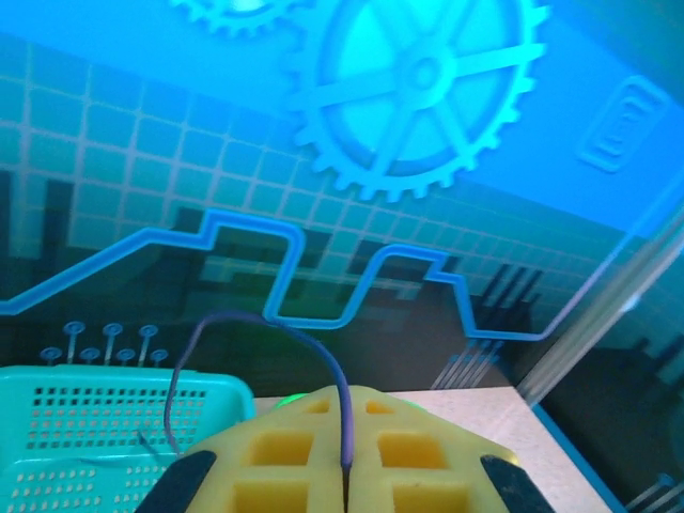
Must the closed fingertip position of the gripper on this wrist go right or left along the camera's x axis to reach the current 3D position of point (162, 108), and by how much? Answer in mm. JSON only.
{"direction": "left", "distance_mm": 152}

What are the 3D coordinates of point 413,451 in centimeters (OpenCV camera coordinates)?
(1.2, 3.4, 7.2)

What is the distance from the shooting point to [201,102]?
35.7cm

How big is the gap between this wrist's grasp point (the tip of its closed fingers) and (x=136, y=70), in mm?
338

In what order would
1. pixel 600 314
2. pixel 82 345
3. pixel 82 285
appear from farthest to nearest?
pixel 600 314 > pixel 82 345 > pixel 82 285

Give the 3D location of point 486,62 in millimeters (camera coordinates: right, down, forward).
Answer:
(152, -203, 433)

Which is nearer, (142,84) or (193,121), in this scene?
(142,84)

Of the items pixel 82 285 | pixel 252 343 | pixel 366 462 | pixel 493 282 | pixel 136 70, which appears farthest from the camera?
pixel 493 282

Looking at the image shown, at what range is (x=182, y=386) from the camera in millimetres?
468

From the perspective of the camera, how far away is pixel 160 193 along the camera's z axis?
1.284 ft

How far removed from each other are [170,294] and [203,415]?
150 mm

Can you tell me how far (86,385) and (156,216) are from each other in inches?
7.57

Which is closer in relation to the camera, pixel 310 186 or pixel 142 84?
pixel 142 84

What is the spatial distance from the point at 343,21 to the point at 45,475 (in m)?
0.532

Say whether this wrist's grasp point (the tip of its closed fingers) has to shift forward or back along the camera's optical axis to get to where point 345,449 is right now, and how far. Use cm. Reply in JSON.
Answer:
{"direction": "back", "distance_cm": 2.9}

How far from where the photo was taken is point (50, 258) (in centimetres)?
38.9

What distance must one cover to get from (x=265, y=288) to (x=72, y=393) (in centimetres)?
22.7

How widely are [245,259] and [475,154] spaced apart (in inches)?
11.75

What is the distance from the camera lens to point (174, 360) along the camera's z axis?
1.710 feet

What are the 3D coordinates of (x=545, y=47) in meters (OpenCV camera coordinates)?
(0.220, -0.225, 0.445)

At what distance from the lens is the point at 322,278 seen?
0.529 metres

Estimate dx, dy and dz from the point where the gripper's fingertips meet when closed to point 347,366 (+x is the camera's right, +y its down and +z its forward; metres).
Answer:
(0.008, 0.140, 0.565)

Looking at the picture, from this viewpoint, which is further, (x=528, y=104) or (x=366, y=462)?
(x=528, y=104)

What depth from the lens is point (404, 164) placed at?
0.471 metres

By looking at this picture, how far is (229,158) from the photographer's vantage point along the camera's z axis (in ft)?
1.299

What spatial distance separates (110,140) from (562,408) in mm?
941

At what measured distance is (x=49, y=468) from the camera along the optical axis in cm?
43.0
